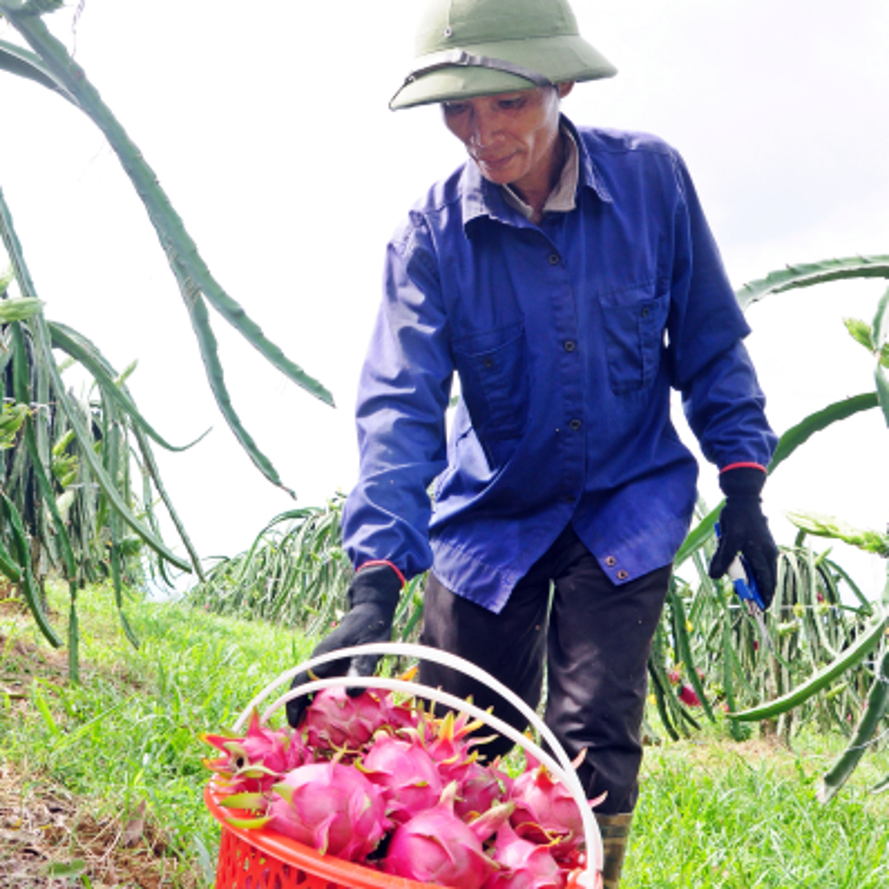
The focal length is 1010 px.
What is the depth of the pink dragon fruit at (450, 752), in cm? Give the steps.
Opposite edges: (425, 721), (461, 778)
Physical size ≈ 8.1 cm
Size in the image = √((461 - 425)² + (778 - 721)²) = 67 px
Distance from the camera = focal length × physical size / size in the image = 1010 × 8.1 / 67 = 122.1 cm
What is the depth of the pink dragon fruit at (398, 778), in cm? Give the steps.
Opposite edges: (379, 733), (421, 811)
Physical size ≈ 9.6 cm
Size in the image = √((421 - 379)² + (811 - 733)²) = 89 px
Distance from the camera = focal length × physical size / size in the image = 1010 × 9.6 / 89 = 108.9 cm
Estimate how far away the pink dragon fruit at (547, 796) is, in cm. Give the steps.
Opposite edges: (528, 757), (582, 845)
Physical size ≈ 12.0 cm
Size in the image = √((582 - 528)² + (845 - 757)²) = 103 px
Distance from the camera = focal length × physical size / size in the image = 1010 × 12.0 / 103 = 117.7 cm
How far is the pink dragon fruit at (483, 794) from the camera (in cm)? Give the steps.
Opposite edges: (470, 764), (470, 817)
Physical size ≈ 6.2 cm
Size in the image = 817 - 764 = 53 px
Distance from the camera = focal length × physical size / size in the image = 1010 × 6.2 / 53 = 118.2 cm
